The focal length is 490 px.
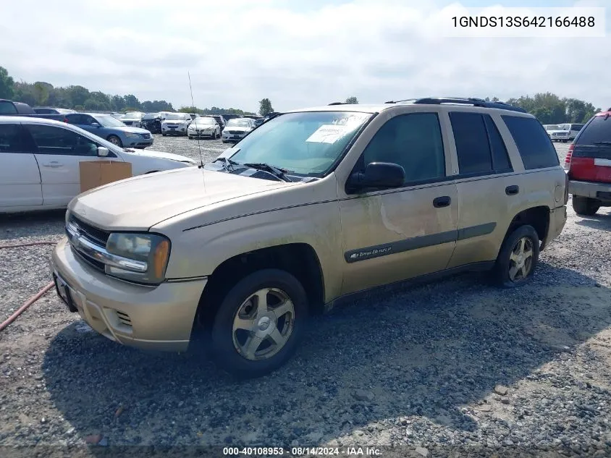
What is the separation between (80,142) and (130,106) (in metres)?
67.2

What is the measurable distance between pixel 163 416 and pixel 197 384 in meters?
0.37

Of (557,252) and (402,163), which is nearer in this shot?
(402,163)

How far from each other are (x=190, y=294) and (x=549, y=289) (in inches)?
154

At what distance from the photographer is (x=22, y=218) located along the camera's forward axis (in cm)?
777

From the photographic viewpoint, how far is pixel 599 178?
8.25 meters

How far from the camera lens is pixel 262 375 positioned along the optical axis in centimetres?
324

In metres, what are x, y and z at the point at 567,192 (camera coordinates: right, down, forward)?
(2.89, -0.41, 5.45)

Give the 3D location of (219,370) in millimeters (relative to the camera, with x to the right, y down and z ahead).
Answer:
(-579, 953, 3340)

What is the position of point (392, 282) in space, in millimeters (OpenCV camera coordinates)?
(697, 428, 3951)

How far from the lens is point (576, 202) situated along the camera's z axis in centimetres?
911

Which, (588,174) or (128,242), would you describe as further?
(588,174)

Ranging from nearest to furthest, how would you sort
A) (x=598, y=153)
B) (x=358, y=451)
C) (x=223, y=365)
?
(x=358, y=451), (x=223, y=365), (x=598, y=153)

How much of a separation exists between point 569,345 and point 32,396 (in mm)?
3850

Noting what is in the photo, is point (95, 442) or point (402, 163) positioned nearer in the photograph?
point (95, 442)

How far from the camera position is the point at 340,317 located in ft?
14.1

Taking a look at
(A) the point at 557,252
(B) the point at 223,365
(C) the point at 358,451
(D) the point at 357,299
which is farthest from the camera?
(A) the point at 557,252

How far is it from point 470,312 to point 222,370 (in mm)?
2395

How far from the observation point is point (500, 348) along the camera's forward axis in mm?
3811

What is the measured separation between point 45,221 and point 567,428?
7381 millimetres

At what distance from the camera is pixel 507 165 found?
186 inches

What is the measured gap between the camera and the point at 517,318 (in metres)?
4.37

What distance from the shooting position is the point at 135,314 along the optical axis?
109 inches
